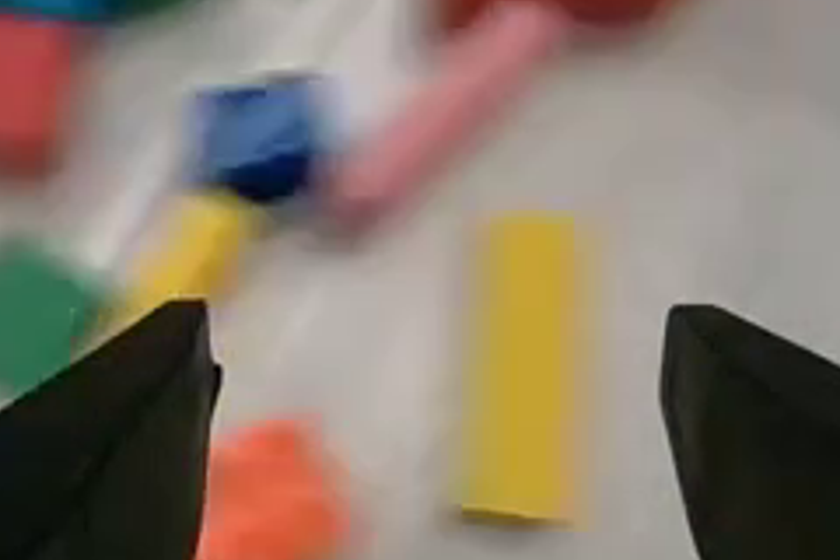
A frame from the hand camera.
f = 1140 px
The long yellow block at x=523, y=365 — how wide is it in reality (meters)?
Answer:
0.029 meters
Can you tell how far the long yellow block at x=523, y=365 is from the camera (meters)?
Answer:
0.277 meters
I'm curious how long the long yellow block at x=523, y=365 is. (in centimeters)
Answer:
7.6 centimeters
